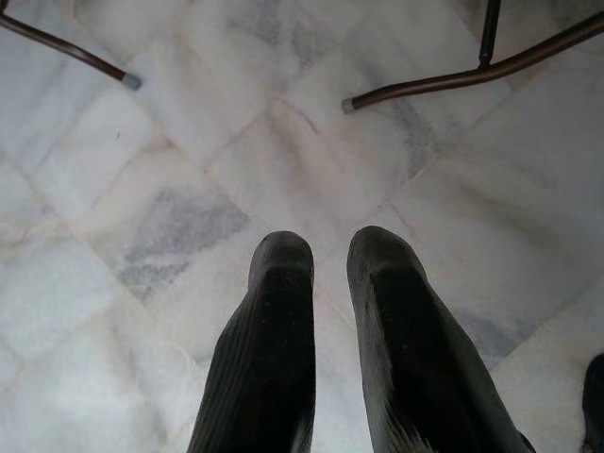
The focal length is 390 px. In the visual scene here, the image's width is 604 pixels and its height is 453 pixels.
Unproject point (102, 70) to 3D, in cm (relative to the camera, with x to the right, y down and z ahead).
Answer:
(-36.9, -28.7, 69.4)

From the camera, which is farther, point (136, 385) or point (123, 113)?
point (123, 113)

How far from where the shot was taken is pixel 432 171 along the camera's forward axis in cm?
65.6

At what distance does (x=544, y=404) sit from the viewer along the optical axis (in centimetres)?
59.4

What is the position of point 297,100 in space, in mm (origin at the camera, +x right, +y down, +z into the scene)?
(-12, -231, 698)

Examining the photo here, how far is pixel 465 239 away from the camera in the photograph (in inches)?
24.99

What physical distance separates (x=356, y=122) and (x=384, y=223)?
0.618 feet

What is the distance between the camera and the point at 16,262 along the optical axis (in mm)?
709

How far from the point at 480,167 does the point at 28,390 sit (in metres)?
0.883

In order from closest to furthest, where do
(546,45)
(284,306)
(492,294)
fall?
(284,306), (546,45), (492,294)

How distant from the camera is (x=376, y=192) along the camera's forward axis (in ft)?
2.164

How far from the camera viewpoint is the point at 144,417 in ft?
2.133

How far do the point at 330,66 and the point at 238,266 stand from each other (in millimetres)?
402

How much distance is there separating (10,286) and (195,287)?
0.356 metres

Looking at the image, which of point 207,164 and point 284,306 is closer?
point 284,306

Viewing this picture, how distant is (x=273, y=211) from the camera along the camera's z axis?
0.671 m

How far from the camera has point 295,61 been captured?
71.1cm

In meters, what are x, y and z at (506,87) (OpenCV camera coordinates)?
(0.357, -0.247, 0.670)

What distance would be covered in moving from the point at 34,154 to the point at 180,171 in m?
0.308

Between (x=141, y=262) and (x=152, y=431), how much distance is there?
0.288 meters

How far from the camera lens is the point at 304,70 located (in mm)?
707

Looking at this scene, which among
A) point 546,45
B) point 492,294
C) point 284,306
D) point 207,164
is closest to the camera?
point 284,306
